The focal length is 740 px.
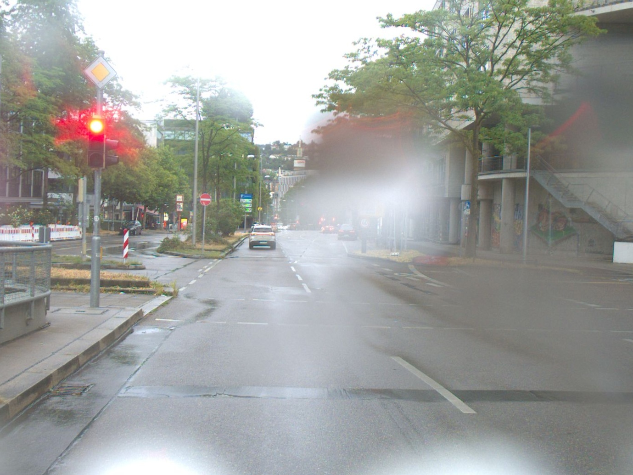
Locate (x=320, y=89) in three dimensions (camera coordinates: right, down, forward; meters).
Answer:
(0.22, -8.49, 44.66)

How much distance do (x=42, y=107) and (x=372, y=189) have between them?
24202 millimetres

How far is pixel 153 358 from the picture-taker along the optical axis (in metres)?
8.84

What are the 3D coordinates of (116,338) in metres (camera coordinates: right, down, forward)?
(-2.73, 1.32, 10.06)

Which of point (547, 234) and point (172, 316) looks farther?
point (547, 234)

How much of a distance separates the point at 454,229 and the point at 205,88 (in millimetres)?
29332

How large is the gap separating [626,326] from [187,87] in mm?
38016

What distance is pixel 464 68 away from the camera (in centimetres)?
3063

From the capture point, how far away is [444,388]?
7562 millimetres

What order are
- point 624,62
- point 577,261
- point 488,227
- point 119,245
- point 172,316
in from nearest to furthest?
point 172,316
point 119,245
point 577,261
point 624,62
point 488,227

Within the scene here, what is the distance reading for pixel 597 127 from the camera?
53.0m

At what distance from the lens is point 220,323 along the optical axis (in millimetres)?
12123

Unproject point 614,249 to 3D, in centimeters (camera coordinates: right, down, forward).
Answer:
(1526, 58, 3870)

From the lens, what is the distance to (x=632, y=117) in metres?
48.0

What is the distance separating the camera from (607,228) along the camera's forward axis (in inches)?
1647

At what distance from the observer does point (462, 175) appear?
66.7m

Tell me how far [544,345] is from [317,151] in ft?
105

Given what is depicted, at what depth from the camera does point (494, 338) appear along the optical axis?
11343mm

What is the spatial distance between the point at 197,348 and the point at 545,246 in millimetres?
38808

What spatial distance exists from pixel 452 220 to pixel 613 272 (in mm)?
36047

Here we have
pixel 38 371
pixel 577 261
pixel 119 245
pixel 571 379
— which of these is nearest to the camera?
pixel 38 371

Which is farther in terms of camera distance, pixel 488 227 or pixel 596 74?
pixel 488 227

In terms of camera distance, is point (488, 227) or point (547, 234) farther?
point (488, 227)
